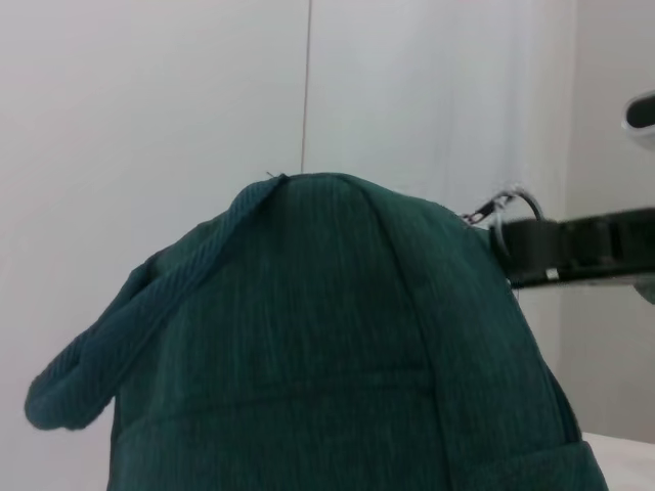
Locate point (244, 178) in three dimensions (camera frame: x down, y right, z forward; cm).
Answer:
(-6.5, -7.1, 57.9)

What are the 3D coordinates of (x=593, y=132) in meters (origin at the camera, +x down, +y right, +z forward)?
(-0.276, 0.646, 1.494)

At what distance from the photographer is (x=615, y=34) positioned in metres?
1.473

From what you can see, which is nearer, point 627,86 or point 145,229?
point 145,229

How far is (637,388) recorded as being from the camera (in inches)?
56.01

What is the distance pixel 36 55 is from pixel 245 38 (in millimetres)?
209

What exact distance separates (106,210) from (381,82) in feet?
1.399

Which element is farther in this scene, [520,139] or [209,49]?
[520,139]

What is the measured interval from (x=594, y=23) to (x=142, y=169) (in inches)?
54.09

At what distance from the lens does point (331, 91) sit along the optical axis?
68.4 centimetres

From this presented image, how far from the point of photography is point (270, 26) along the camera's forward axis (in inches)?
23.53

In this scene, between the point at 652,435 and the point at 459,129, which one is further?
the point at 652,435

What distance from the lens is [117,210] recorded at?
18.40 inches

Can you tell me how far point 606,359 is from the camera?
57.55 inches

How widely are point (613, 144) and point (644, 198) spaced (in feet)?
0.478

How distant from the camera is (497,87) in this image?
1.093 meters

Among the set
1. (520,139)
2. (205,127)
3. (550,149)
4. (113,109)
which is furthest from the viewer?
(550,149)

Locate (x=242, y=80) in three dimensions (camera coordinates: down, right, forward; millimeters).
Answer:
(-153, -71, 569)

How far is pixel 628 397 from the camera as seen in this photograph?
1.432m

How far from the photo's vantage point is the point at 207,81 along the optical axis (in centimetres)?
53.5

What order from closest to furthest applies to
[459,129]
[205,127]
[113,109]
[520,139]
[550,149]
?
[113,109] → [205,127] → [459,129] → [520,139] → [550,149]

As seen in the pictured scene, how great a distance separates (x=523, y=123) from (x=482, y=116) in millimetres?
213

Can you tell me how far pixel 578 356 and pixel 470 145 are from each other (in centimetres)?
74.8
